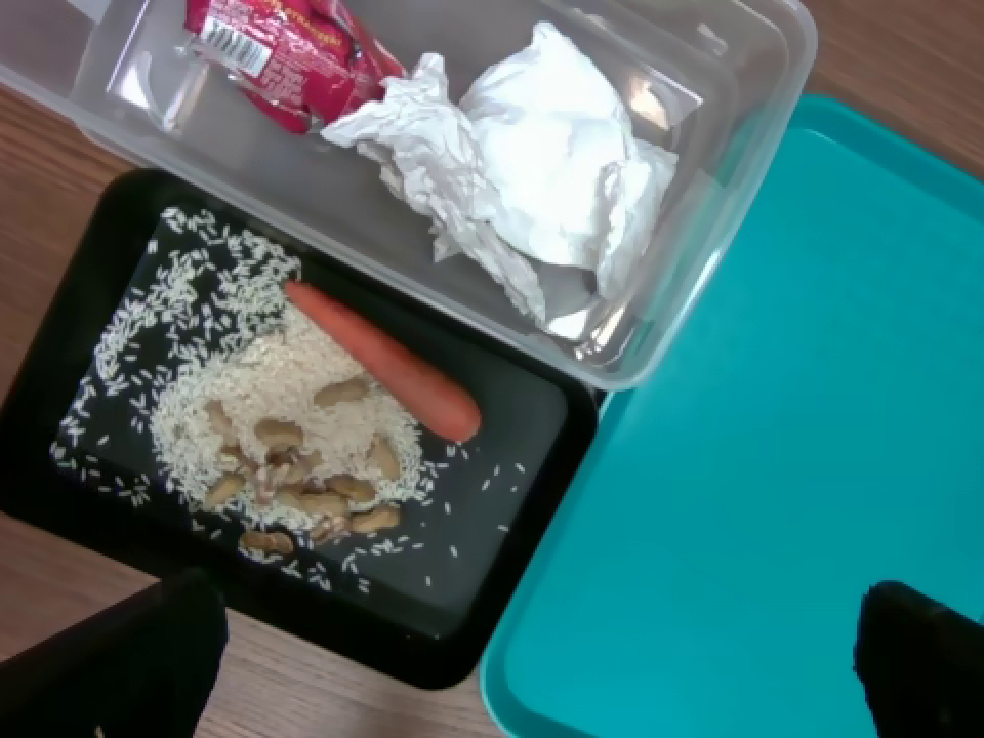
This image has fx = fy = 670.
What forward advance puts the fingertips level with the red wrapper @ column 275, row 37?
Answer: It's 30.1cm.
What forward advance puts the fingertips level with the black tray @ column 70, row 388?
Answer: It's 24.3cm.
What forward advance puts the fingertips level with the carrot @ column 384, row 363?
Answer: It's 24.9cm.
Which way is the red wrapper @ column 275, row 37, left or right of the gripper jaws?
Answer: left
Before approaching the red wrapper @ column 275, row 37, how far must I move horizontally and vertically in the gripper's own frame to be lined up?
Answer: You'd move 13.4cm to the left and 7.6cm up.
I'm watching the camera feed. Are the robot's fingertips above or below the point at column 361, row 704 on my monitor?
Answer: In the image, the robot's fingertips are above the point at column 361, row 704.
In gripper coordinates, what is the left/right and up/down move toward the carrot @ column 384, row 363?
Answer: Move the gripper 8.4cm to the left and 8.1cm down.
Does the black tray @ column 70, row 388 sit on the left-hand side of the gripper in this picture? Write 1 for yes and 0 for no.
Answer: 1
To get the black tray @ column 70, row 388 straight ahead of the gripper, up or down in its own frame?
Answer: You'd move down.
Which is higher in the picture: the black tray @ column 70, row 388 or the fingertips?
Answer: The black tray @ column 70, row 388 is higher in the picture.
